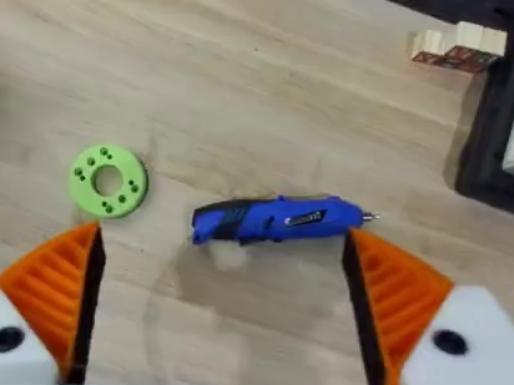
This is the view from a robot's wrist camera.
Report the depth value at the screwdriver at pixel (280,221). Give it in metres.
0.521 metres.
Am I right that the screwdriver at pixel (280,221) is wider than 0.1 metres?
No.
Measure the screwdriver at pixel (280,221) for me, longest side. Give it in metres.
0.205 metres.
